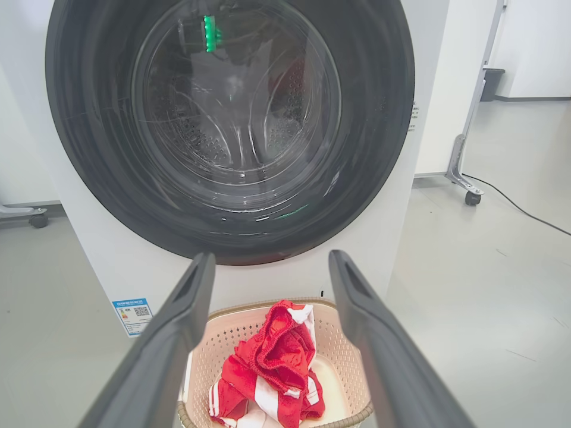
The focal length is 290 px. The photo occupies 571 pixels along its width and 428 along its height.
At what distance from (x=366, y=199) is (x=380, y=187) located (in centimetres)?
2.8

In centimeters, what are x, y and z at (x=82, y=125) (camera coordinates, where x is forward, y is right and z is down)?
(34.9, -25.6, -11.2)

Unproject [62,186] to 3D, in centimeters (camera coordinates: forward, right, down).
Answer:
(41.6, -33.5, -4.1)

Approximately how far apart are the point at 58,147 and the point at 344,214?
429 millimetres

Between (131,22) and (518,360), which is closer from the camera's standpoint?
(131,22)

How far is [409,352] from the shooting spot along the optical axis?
2.67 inches

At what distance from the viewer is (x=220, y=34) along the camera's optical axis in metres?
0.374

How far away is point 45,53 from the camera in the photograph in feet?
1.054

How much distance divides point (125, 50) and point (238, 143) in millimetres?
198

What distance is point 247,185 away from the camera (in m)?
0.503

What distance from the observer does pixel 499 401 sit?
510 millimetres

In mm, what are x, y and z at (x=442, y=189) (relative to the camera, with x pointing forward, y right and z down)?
(1237, 644, -100)

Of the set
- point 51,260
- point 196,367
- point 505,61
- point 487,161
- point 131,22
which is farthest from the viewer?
point 505,61

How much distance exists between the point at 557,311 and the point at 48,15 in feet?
3.509

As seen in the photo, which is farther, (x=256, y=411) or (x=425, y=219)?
(x=425, y=219)

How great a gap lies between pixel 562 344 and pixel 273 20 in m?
0.806

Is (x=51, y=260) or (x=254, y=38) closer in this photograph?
(x=254, y=38)

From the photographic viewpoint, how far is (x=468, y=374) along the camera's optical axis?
55.2cm

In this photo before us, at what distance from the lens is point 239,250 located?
478 millimetres

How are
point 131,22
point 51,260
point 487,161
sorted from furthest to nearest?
1. point 487,161
2. point 51,260
3. point 131,22

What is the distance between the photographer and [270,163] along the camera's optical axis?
1.611 feet

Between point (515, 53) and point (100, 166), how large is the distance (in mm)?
3595

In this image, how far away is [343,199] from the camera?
460mm
